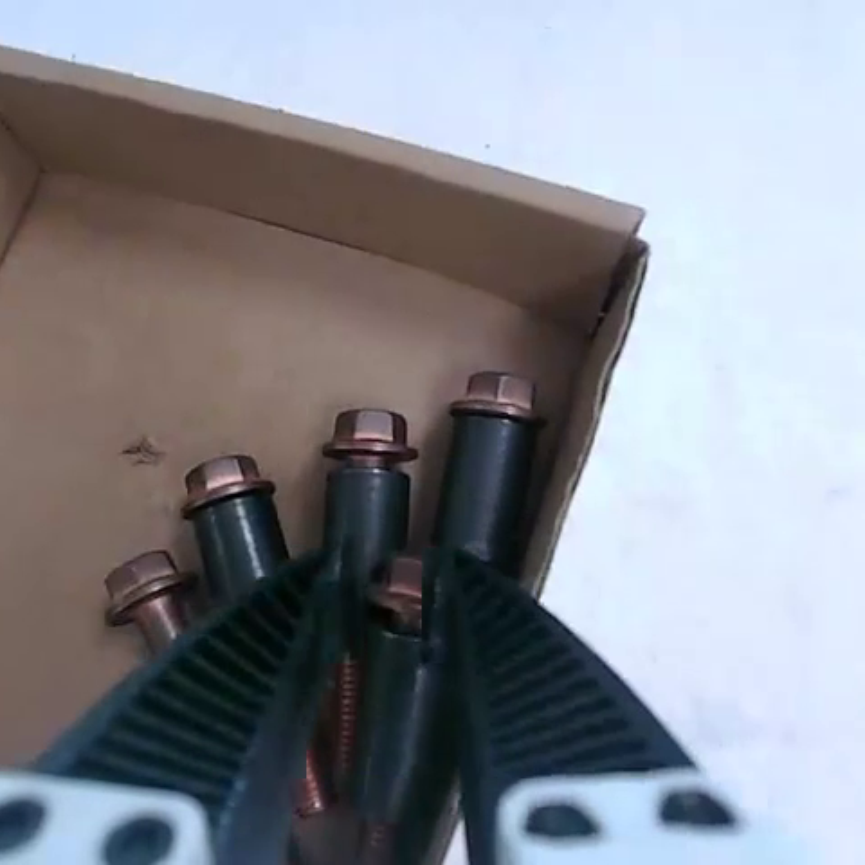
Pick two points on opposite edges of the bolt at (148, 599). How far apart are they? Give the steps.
Real span ≈ 1.4 cm
Edges: (127, 622), (176, 569)
Span in pixels = √((176 - 127)² + (622 - 569)²) = 72 px
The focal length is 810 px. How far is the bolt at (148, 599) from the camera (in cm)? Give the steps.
Depth = focal length · real span / span in pixels = 810 · 1.4 / 72 = 15.8 cm
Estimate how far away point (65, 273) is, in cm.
20.1
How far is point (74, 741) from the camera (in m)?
0.083
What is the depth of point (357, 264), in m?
0.191
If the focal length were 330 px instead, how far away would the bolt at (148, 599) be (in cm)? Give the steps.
Depth = focal length · real span / span in pixels = 330 · 1.4 / 72 = 6.4 cm
